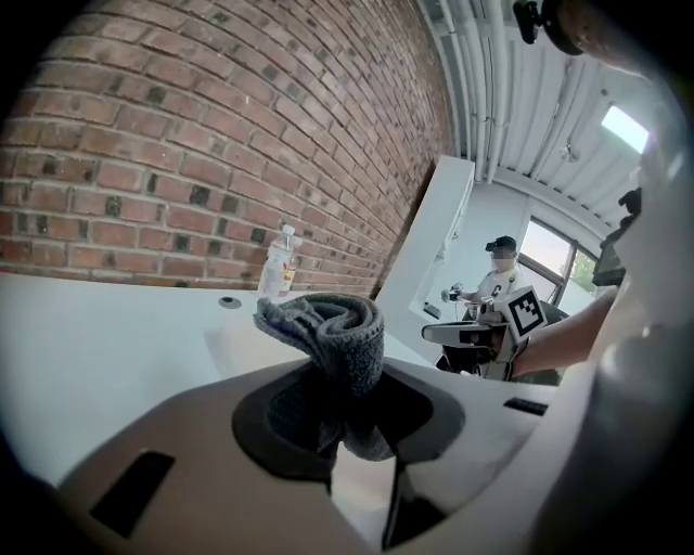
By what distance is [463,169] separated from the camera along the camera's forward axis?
90.2cm

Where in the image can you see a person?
(492,292)

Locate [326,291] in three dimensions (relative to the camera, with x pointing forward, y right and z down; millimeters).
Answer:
(824, -93, 70)

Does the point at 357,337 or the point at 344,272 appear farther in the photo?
the point at 344,272

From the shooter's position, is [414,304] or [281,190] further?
[414,304]

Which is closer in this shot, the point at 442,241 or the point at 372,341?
the point at 372,341

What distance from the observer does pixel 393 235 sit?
110.4 cm

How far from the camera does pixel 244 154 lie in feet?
1.003

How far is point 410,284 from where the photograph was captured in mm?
1090

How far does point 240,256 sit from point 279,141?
338mm

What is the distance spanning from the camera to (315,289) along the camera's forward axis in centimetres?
75.2

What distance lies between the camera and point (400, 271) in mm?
1135

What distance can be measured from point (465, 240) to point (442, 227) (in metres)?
1.261

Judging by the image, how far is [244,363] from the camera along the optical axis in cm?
24.7

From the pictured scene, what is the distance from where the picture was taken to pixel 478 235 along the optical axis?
5.753 ft

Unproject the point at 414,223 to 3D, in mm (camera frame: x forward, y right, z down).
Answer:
(1097, 498, -385)

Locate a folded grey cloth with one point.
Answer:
(331,338)

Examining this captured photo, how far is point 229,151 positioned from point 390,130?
2.326 ft

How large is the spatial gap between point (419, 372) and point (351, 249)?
0.772 meters
